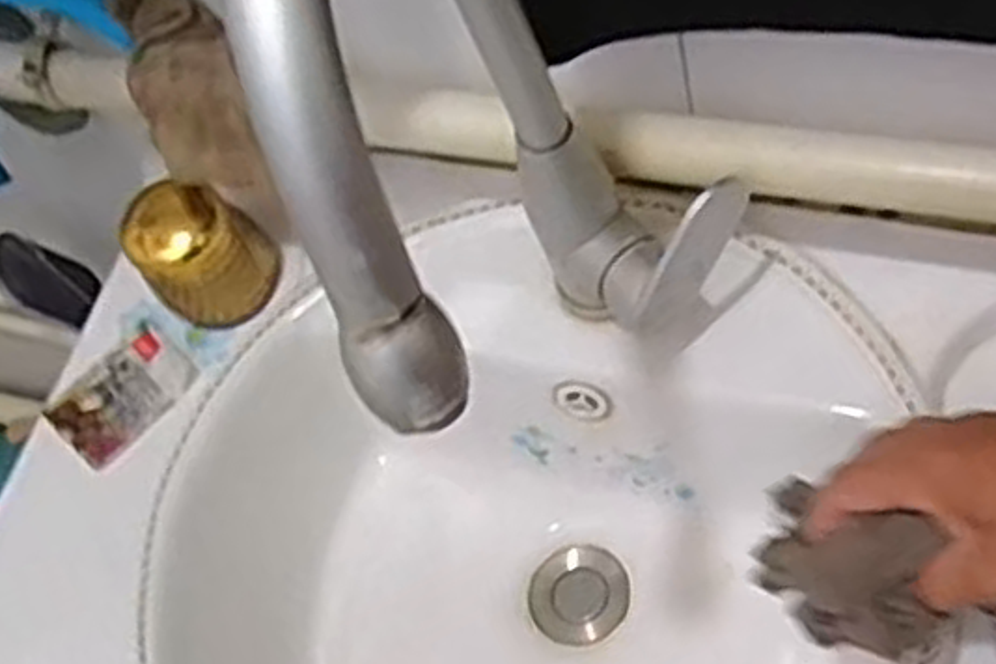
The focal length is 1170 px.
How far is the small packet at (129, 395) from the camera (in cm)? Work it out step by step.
Opposite edges: (66, 444), (175, 344)
Real size ≈ 8.8 cm
Apparent size = √((175 − 66)² + (444 − 344)²) = 148 px
Distance = focal length × real size ÷ apparent size = 1170 × 8.8 ÷ 148 = 69.6 cm
